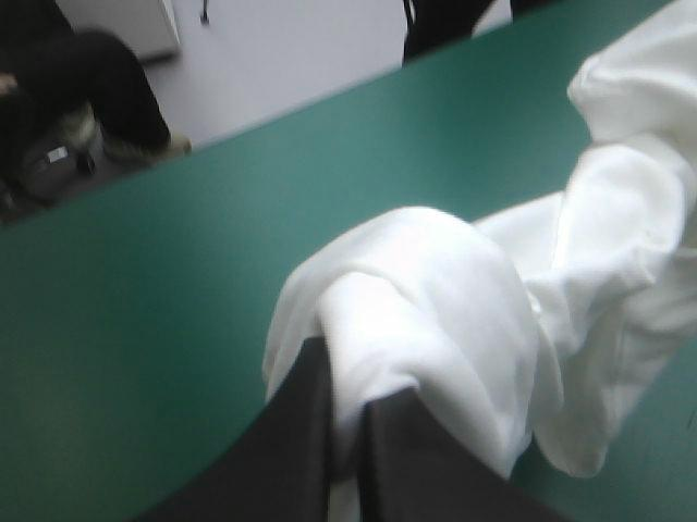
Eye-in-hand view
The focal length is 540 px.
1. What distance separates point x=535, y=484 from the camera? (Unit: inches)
around 17.9 in
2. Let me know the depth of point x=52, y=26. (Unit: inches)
around 62.9 in
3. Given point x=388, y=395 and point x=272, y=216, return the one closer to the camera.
point x=388, y=395
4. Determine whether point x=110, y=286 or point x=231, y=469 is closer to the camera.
point x=231, y=469
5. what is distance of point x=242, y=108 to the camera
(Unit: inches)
around 78.4 in
